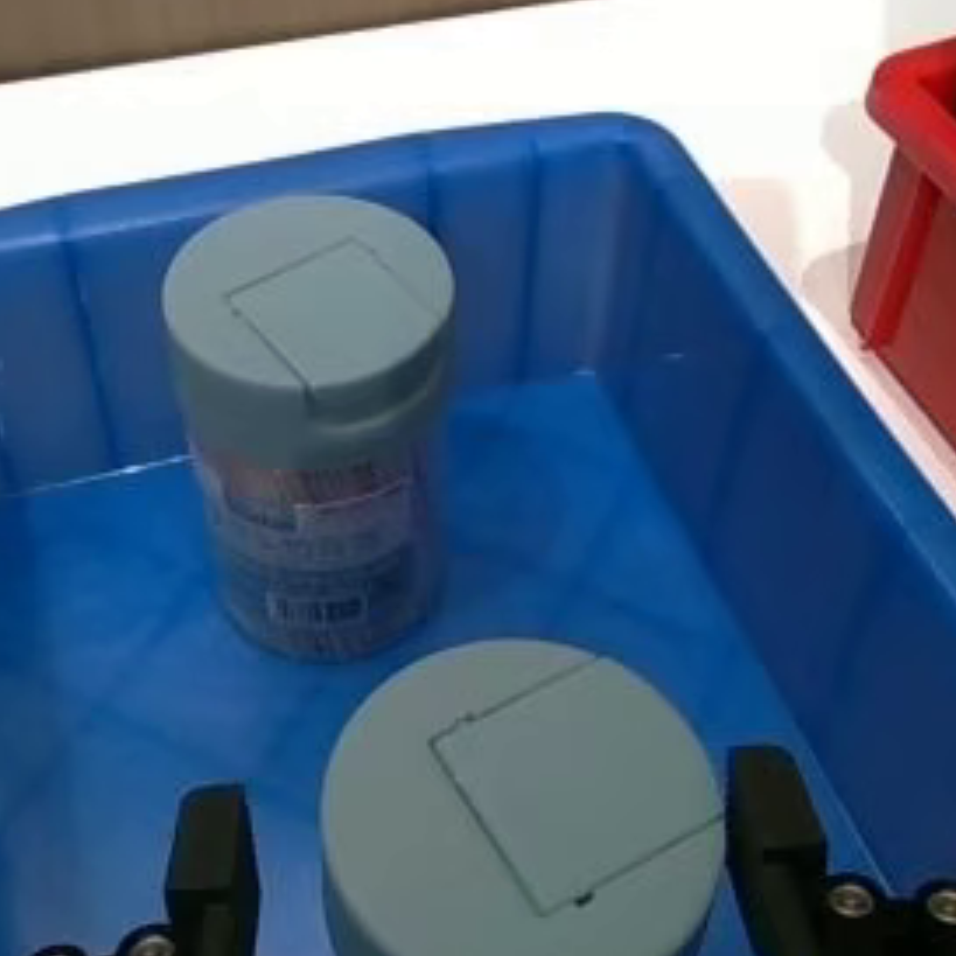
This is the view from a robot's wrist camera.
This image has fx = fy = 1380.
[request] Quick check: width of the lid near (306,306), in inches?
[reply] 1.7 inches
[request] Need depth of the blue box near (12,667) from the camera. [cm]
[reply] 25.9 centimeters
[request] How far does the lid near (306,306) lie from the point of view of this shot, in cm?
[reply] 21.7 centimeters
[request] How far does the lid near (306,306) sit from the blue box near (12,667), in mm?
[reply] 98 millimeters
